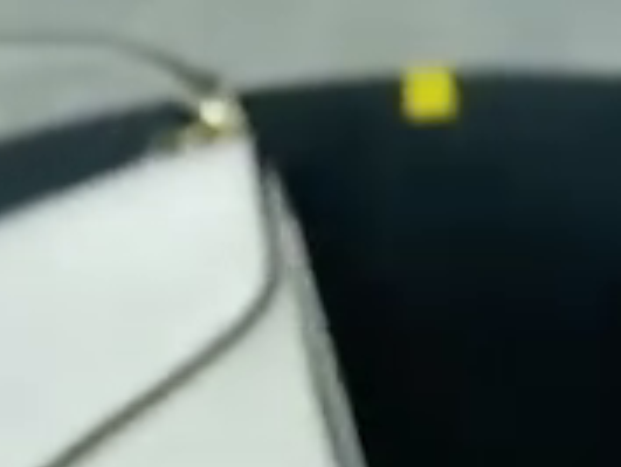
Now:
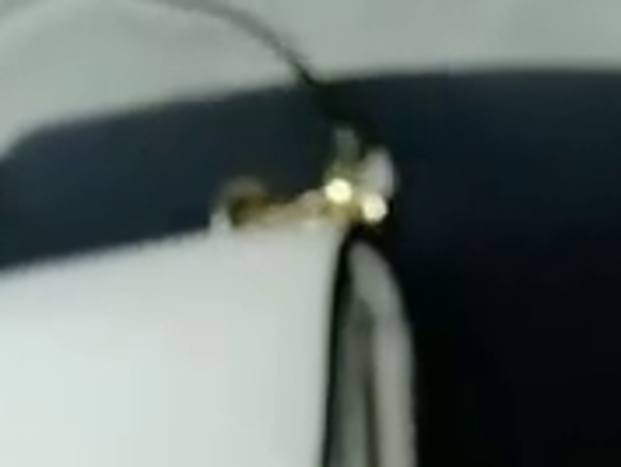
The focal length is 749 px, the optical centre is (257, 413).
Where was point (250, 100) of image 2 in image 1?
[73, 130]
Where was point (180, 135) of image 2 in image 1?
[23, 160]
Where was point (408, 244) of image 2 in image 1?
hidden
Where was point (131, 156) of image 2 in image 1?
out of view
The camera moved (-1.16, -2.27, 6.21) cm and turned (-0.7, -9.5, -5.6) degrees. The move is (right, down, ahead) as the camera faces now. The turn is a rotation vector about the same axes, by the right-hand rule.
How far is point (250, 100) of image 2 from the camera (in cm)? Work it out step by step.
Same point in image 1: (73, 130)
Lens distortion: too large to triangulate
Depth by eye ~ 18.3 cm
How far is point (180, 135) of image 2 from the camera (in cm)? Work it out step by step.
Same point in image 1: (23, 160)
Lens distortion: too large to triangulate
Depth by eye ~ 19.0 cm
